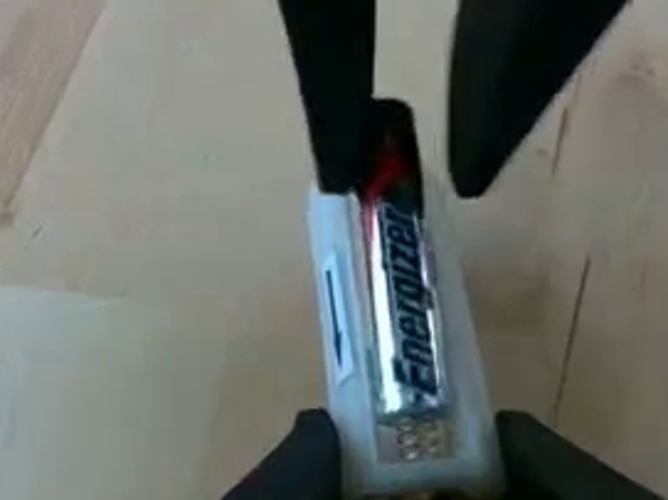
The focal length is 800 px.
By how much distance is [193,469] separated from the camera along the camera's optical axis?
112mm

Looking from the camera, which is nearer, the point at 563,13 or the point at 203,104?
the point at 563,13

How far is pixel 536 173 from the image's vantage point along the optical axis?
13.8 centimetres

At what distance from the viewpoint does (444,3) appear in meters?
0.17

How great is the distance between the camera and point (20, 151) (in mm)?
148

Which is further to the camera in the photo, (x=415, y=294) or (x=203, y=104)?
(x=203, y=104)

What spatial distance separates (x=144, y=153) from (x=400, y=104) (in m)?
0.06

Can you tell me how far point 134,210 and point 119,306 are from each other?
0.063ft

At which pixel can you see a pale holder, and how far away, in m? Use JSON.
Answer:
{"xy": [410, 444], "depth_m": 0.093}

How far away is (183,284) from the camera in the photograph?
130 millimetres

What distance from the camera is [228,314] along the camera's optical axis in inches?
4.96

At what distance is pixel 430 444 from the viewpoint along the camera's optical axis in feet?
0.30

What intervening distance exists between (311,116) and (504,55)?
23 millimetres

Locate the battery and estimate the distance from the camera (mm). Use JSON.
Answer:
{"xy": [390, 326], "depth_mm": 99}

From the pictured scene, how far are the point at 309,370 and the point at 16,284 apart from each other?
2.02 inches

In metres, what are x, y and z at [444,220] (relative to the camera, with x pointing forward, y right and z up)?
(0.114, 0.016, 0.004)

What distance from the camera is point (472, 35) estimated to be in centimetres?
10.2

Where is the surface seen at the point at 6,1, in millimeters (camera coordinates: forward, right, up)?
(173, -69, 52)

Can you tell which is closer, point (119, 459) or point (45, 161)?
point (119, 459)
